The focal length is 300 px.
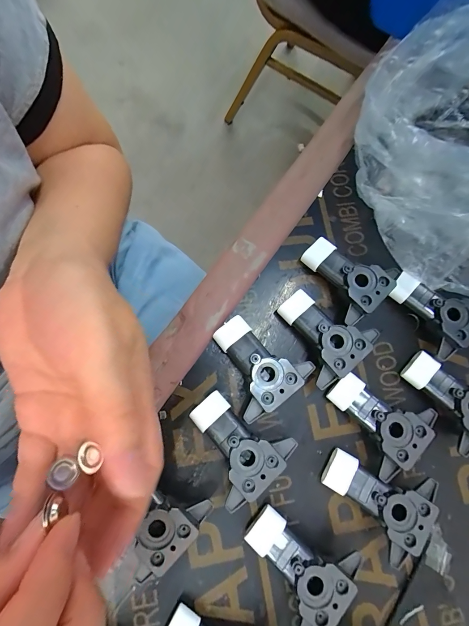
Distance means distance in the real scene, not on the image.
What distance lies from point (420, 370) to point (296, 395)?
0.092 meters

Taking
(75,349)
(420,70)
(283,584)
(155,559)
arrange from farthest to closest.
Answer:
(420,70), (283,584), (155,559), (75,349)

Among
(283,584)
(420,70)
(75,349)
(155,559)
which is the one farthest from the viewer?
(420,70)

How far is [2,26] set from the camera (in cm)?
17.5

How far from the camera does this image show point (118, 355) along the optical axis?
127mm

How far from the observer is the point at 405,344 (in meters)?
0.237

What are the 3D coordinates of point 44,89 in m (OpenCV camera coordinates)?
(-0.134, -0.157, 0.211)

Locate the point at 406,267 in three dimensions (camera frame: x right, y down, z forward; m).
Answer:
(0.121, -0.032, 0.213)

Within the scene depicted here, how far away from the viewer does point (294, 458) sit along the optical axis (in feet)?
0.697

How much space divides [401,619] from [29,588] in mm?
234

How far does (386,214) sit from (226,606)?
281 mm

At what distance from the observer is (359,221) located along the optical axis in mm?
251

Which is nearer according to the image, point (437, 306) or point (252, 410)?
point (252, 410)

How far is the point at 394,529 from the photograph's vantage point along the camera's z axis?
0.187 metres

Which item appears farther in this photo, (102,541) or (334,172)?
(334,172)

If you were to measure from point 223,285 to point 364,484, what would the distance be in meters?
0.165

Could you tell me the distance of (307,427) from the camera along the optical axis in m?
0.218

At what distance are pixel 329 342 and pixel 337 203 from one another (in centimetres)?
12.5

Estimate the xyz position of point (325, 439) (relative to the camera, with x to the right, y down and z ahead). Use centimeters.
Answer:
(6.5, 9.1, 21.6)

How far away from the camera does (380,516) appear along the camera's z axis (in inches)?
7.55

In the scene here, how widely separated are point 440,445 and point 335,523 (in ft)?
0.316

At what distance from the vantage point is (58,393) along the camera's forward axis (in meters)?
0.150

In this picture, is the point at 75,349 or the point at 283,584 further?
the point at 283,584
